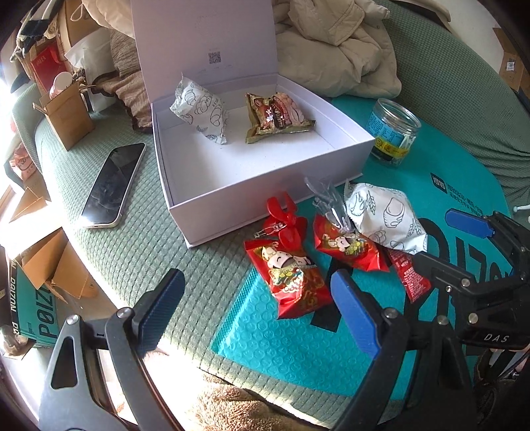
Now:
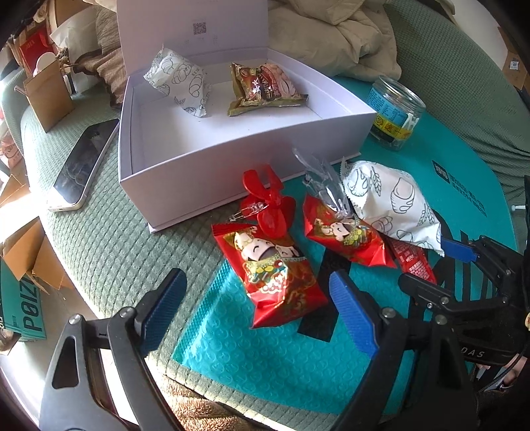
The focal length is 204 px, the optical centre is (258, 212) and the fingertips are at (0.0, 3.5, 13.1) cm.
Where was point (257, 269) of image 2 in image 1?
[280, 274]
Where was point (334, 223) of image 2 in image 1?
[338, 237]
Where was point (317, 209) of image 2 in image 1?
[324, 226]
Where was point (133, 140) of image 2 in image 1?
[166, 168]
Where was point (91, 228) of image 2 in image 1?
[129, 244]
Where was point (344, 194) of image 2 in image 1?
[346, 213]
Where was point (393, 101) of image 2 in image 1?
[390, 124]
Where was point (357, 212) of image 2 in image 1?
[357, 227]
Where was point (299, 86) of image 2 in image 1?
[307, 113]
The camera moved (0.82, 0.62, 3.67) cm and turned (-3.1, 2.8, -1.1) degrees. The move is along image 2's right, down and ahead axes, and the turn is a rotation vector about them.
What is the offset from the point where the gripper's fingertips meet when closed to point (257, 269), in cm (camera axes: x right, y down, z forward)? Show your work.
Match in image 1: (280, 274)
Lens distortion: small
Without the rotation = (280, 274) rotated by (3.1, -2.8, 1.1) degrees = (269, 262)
Disparity in x = 269 − 257 = 12 px
Pixels from centre = 269 − 258 = 11 px
Depth = (focal length × move right − pixels from centre × move ahead) ÷ disparity = (204 × 0.82 − 11 × 3.67) ÷ 12 = (167.28 − 40.37) ÷ 12 = 126.91 ÷ 12 = 10.6 cm
Right of the camera = (x − centre x) × depth ÷ focal length = (257 − 258) × 10.6 ÷ 204 = -0.1 cm
Down from the camera = (y − centre y) × depth ÷ focal length = (269 − 212) × 10.6 ÷ 204 = 3.0 cm
From the fingertips = (right, down, depth) − fingertips = (-0.1, 3.0, 10.6) − (0.0, 3.5, 13.1) = (-0.1, -0.5, -2.5) cm
Would the fingertips close on that exact spot? maybe
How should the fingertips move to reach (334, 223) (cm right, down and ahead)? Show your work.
Match in image 1: (338, 237)
Lens distortion: small
Without the rotation = (338, 237) rotated by (3.1, -2.8, 1.1) degrees = (326, 227)
Disparity in x = 326 − 334 = -8 px, too small to triangulate
Depth ≈ 13.6 cm
Right of the camera ≈ 5.3 cm
Down from the camera ≈ 0.8 cm
From the fingertips = (right, down, depth) − fingertips = (5.3, 0.8, 13.6) − (0.0, 3.5, 13.1) = (5.3, -2.7, 0.5) cm
Would the fingertips close on that exact spot? no
